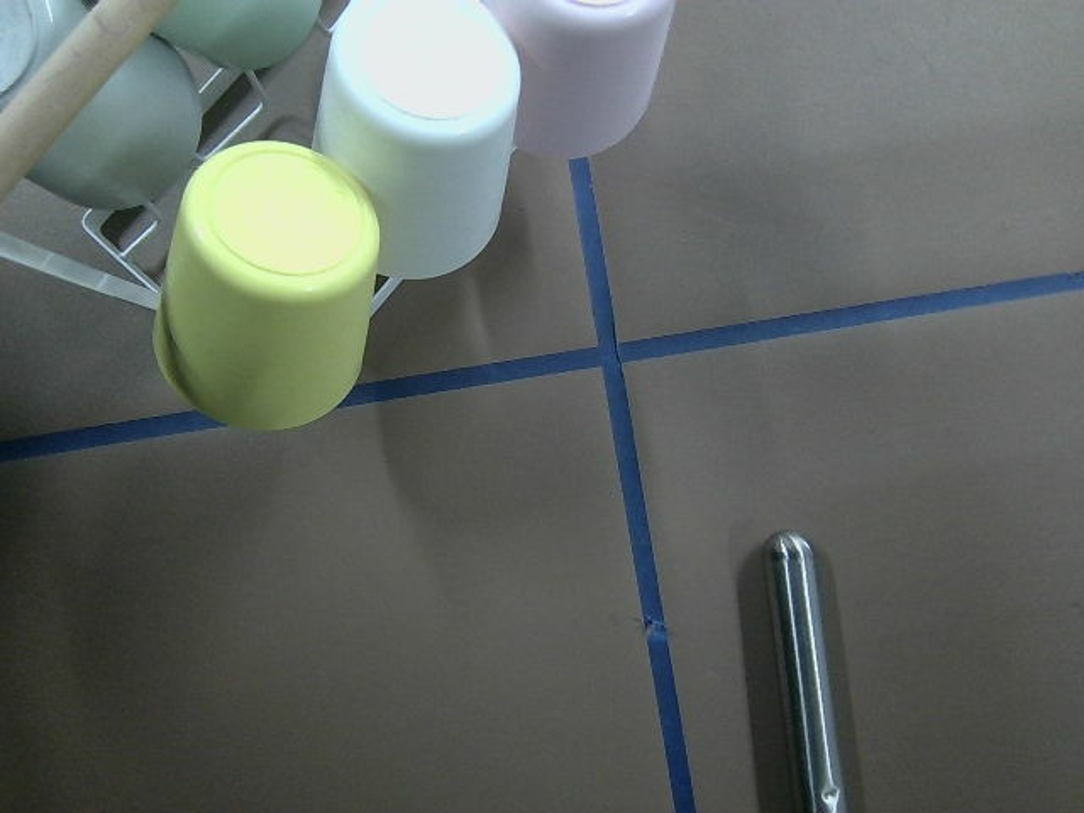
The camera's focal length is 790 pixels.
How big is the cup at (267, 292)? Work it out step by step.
True size ≈ 9.7 cm
Opposite edges: (243, 425), (295, 147)
Size in pixels = √((295 − 243)² + (425 − 147)²) = 283 px
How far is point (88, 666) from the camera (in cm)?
37.1
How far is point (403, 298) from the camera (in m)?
0.382
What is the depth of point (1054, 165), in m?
0.392
